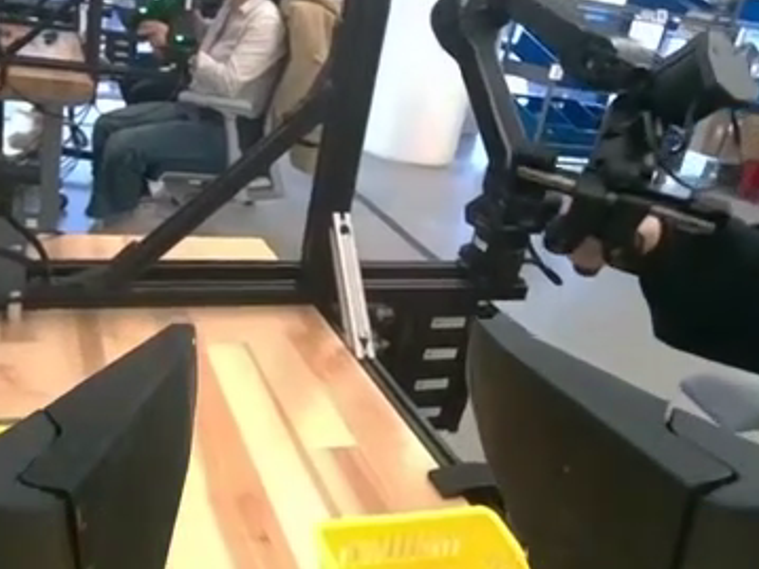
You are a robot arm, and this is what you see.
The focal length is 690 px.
### How far do I shift left or right to line up with the yellow basket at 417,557? Report lengths in millimeters.
68 millimeters to the right

### In the end effector's frame, what's the up/down move from the current aim to the yellow basket? Report lengths in millimeters.
251 millimeters down

### how far forward along the approach axis is the yellow basket relative to the finger tips
Report lengths in millimeters.
approximately 206 millimeters

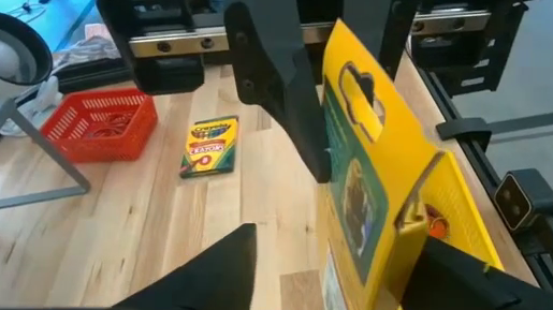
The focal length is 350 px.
### How far do I shift left or right to line up with the yellow crayon box at 212,136? Report lengths in millimeters.
130 millimeters to the left

### how far forward along the approach axis is the yellow crayon box at 212,136 relative to the finger tips
Report lengths in millimeters.
approximately 392 millimeters

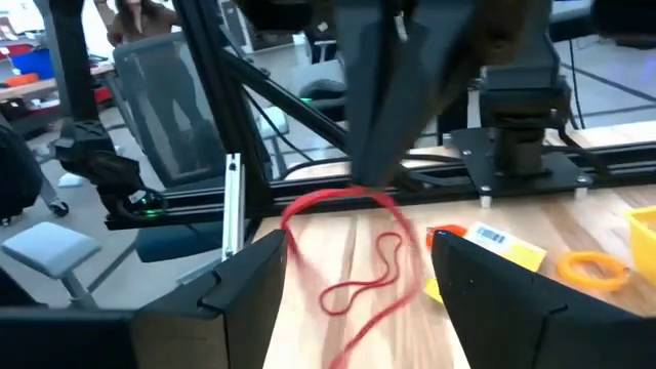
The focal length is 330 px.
### How far do I shift left or right to line up with the yellow basket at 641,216? Report lengths in millimeters.
252 millimeters to the right

### how far forward along the approach axis is the yellow basket relative to the finger tips
Report lengths in millimeters.
approximately 156 millimeters

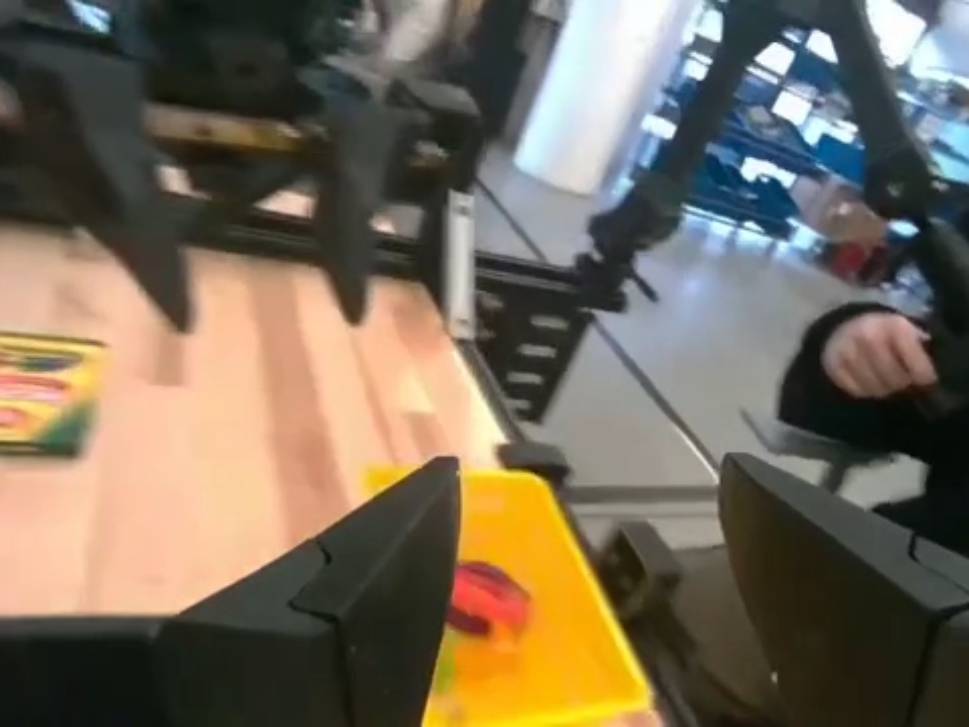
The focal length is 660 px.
### how far forward along the approach axis is the yellow basket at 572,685 relative to the finger tips
Report lengths in millimeters.
approximately 164 millimeters

